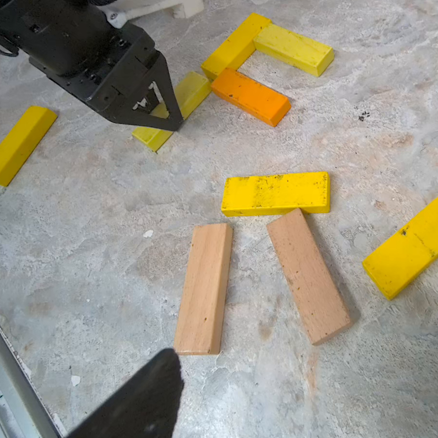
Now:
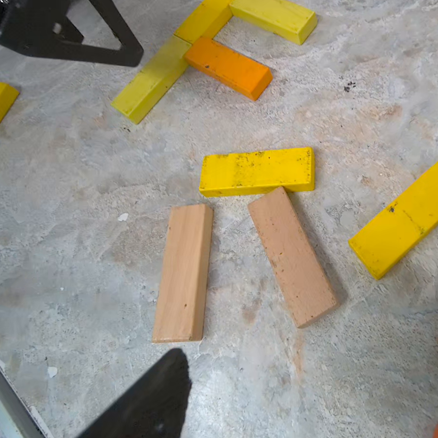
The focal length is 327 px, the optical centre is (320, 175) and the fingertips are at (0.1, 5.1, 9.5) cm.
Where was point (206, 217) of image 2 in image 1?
[226, 236]
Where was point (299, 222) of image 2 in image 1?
[314, 242]
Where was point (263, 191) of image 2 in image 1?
[281, 212]
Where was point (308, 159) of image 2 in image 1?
[324, 183]
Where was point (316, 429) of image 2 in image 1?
out of view
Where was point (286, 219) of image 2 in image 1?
[302, 239]
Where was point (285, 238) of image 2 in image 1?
[301, 257]
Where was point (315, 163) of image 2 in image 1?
[330, 186]
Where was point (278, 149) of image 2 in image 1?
[295, 173]
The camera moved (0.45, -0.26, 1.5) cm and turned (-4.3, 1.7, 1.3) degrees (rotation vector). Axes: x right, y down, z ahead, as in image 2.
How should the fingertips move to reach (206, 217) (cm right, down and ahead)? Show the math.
Match in image 1: (226, 236)
Lens distortion: small
Corrected for the turn = (226, 236) rotated by (4.3, -1.7, -1.3) degrees = (218, 214)
Parallax in x = 218 − 206 = 12 px
Pixels from centre = 218 − 320 = -102 px
Depth = (focal length × move right − pixels from centre × move ahead) / parallax = (327 × 0.45 − (-102) × 1.5) / 12 = (147.15 − (-153)) / 12 = 300.15 / 12 = 25.0 cm
Right of the camera ≈ -8.7 cm
Down from the camera ≈ 3.0 cm
From the fingertips = (right, down, depth) − fingertips = (-8.7, 3.0, 25.0) − (0.1, 5.1, 9.5) = (-8.8, -2.1, 15.5) cm
Between the fingers? no
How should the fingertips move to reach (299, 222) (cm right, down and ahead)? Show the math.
Match in image 1: (314, 242)
Lens distortion: small
Corrected for the turn = (314, 242) rotated by (4.3, -1.7, -1.3) degrees = (306, 217)
Parallax in x = 306 − 299 = 7 px, too small to triangulate
Estimated depth ≈ 23.4 cm
Right of the camera ≈ -1.5 cm
Down from the camera ≈ 3.1 cm
From the fingertips = (right, down, depth) − fingertips = (-1.5, 3.1, 23.4) − (0.1, 5.1, 9.5) = (-1.6, -2.0, 13.9) cm
Between the fingers? no
